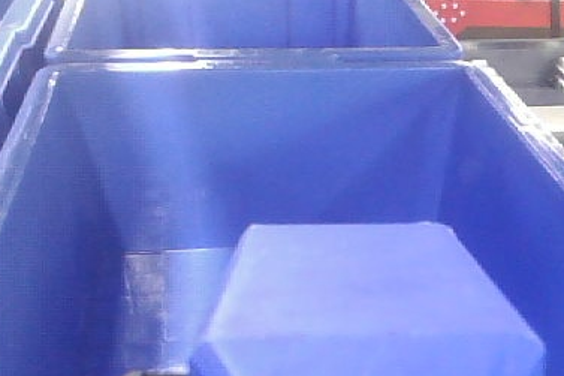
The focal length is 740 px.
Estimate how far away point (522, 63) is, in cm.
111.7
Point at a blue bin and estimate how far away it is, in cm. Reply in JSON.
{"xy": [162, 5], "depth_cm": 97.5}
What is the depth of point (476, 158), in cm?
58.8
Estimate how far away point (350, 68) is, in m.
0.603
